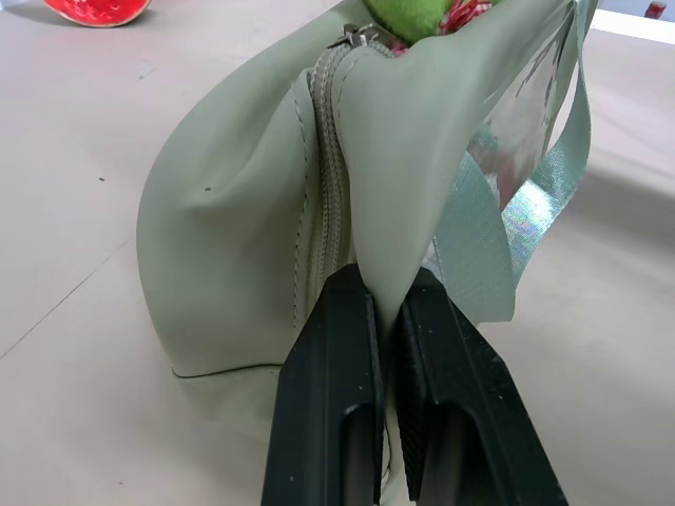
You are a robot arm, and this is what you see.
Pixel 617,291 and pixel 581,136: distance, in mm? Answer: 109 millimeters
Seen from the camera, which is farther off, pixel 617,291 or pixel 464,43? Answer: pixel 617,291
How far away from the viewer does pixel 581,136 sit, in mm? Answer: 189 millimeters
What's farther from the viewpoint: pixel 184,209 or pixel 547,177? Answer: pixel 547,177
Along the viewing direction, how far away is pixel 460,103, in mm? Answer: 79 millimeters
